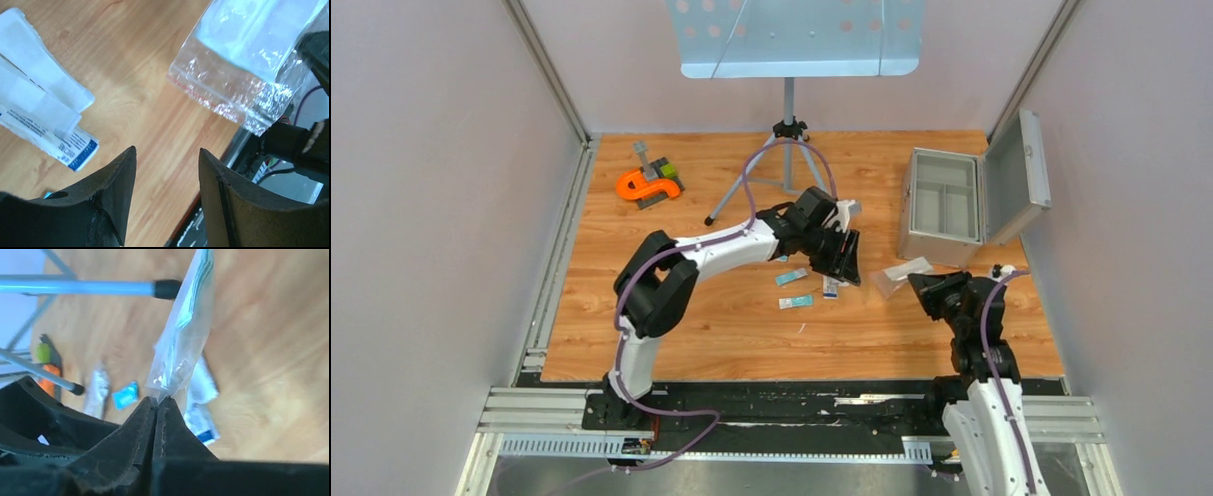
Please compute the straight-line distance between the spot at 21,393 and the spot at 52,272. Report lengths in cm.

50.2 centimetres

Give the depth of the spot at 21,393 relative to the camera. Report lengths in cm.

27.9 centimetres

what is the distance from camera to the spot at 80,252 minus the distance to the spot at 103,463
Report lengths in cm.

47.7 centimetres

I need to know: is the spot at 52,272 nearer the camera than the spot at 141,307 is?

Nope

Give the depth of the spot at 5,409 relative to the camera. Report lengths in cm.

26.8 centimetres

